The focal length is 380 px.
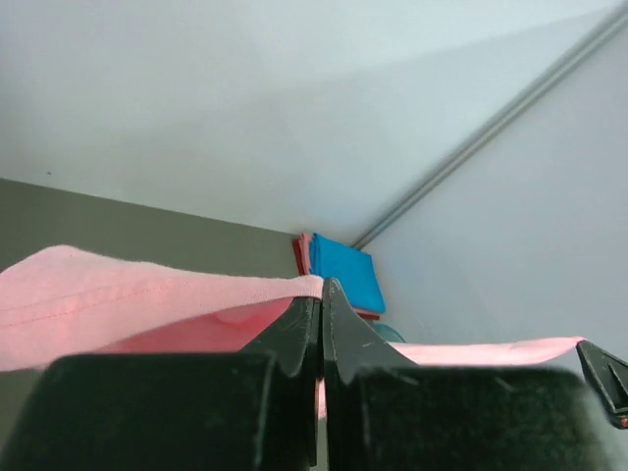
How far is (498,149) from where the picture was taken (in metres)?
0.967

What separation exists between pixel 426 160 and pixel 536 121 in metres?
0.271

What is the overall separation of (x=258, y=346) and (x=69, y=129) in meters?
0.740

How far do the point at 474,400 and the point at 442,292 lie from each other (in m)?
1.063

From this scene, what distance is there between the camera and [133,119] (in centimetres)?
67.7

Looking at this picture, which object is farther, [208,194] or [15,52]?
[208,194]

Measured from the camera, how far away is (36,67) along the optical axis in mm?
562

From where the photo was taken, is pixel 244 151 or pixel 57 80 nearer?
pixel 57 80

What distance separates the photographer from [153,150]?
0.746 meters

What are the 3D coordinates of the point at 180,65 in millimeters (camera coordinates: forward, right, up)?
(623, -228, 280)

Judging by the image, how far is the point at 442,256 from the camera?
105.3cm

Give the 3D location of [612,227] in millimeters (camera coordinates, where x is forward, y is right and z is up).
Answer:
(765, 593, 18)

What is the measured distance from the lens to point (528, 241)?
88.6cm

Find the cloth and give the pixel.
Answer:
[118,294]

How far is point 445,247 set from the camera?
1.046 meters

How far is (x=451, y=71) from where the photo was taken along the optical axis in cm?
80.2

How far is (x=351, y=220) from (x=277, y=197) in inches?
11.31

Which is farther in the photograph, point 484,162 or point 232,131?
point 484,162
